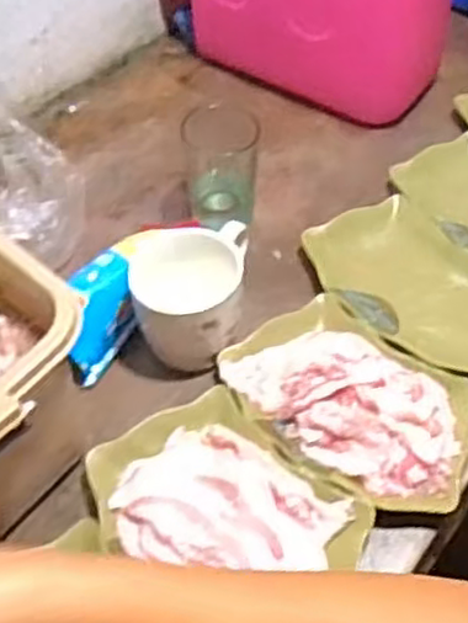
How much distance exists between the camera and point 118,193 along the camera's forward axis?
0.872 meters

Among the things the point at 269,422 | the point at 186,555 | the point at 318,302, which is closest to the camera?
the point at 186,555

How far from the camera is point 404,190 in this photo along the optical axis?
828mm

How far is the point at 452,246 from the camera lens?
78.0 centimetres

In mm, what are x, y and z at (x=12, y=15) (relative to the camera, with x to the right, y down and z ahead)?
(-227, -309, 857)

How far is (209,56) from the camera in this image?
97.5cm

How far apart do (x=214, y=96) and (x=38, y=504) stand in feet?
1.722

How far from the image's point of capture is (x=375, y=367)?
68.4cm

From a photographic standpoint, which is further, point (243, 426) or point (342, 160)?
point (342, 160)

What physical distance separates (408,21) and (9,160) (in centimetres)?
43.6

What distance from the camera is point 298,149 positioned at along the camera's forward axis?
2.963 ft

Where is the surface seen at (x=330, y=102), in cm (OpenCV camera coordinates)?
(11.3, -24.3, 92.2)

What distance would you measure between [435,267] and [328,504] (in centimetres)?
27.7

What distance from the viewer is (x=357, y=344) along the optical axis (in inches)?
27.48

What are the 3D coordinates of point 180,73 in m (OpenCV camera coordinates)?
(-0.065, -0.295, 0.997)

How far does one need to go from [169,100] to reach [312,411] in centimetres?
47.4

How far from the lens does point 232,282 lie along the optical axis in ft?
2.206

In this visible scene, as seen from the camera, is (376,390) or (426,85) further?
(426,85)

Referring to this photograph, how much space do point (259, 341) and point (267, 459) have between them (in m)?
0.113

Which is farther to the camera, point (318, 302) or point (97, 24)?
point (97, 24)

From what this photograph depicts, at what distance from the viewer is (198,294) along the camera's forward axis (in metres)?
0.667

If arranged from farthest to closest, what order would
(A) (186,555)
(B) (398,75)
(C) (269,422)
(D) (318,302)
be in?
(B) (398,75) > (D) (318,302) > (C) (269,422) > (A) (186,555)
